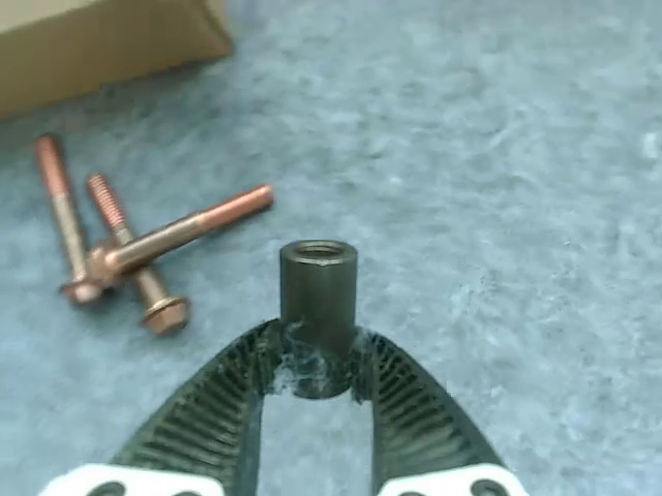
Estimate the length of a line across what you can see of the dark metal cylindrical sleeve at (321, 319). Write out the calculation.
Physical span ≈ 1.7 cm
Edges: (281, 319), (354, 319)
Span in the image = 354 - 281 = 73 px
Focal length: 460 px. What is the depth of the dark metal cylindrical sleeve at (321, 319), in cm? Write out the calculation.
Distance = focal length × physical span / span in the image = 460 × 1.7 / 73 = 10.7 cm
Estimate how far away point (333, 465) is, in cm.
17.8
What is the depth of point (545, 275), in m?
0.171
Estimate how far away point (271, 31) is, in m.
0.194
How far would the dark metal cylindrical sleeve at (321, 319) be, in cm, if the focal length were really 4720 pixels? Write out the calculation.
Distance = focal length × physical span / span in the image = 4720 × 1.7 / 73 = 109.9 cm
